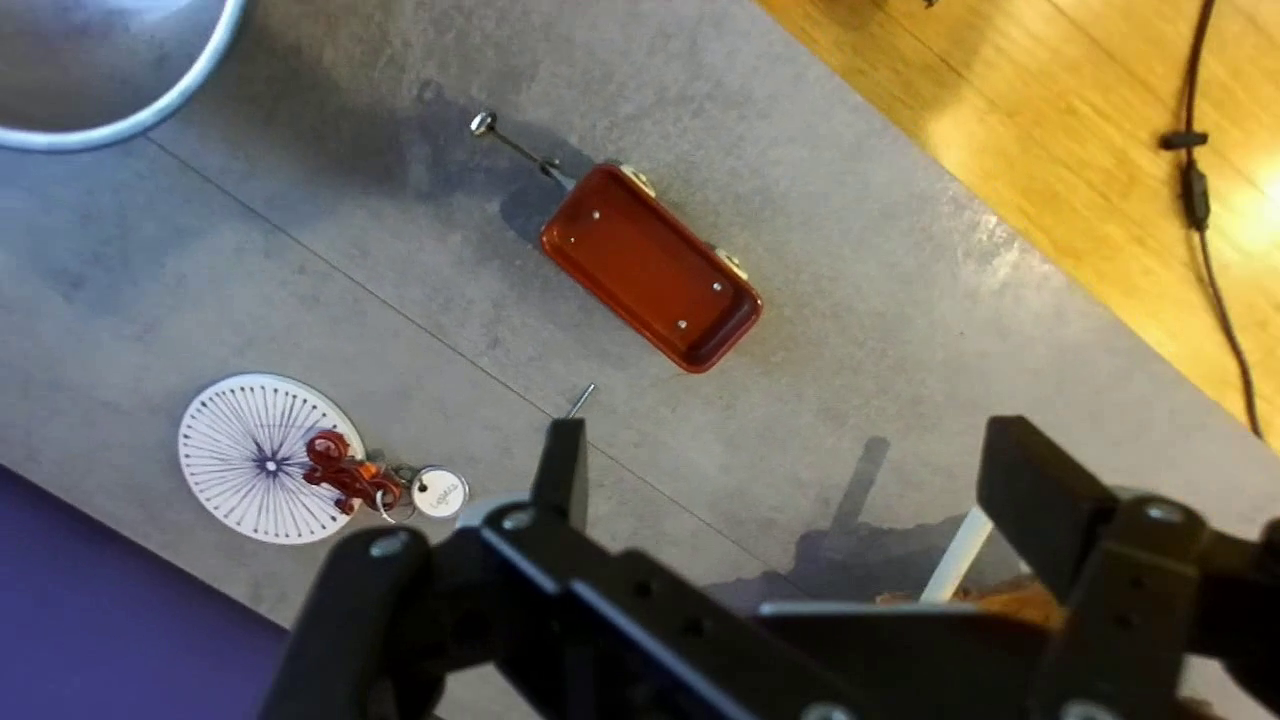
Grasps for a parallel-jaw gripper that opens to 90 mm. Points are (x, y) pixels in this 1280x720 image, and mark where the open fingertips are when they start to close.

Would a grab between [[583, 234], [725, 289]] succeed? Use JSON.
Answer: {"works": false, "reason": "too_narrow"}

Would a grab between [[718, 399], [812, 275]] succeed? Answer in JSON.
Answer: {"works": false, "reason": "slips"}

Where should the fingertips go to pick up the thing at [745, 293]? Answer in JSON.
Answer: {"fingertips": [[606, 316], [707, 204]]}

